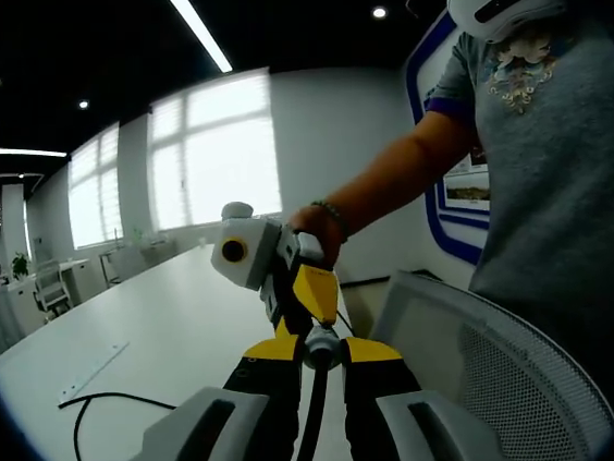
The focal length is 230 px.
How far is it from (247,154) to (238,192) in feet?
1.507

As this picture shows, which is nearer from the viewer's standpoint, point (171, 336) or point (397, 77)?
point (171, 336)

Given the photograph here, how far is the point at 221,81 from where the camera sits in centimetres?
239.5

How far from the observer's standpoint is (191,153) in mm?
2595

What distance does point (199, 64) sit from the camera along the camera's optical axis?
217.6 centimetres

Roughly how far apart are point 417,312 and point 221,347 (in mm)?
408

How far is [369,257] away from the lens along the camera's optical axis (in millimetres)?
2561

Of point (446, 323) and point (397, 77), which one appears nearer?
point (446, 323)

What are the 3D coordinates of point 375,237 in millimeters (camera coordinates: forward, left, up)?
(2522, -766, -72)

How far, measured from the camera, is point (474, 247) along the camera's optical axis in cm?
152.9

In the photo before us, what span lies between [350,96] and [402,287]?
2617 millimetres

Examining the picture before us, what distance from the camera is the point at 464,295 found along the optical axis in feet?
0.716

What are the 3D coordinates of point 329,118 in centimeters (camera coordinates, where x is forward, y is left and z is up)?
(238.5, -23.8, 127.1)

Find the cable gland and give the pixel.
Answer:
(319, 347)

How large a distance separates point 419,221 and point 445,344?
2502mm

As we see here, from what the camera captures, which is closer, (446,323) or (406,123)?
(446,323)

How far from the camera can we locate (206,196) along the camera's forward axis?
2.649 metres

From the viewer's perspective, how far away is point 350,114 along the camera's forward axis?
2.358 metres
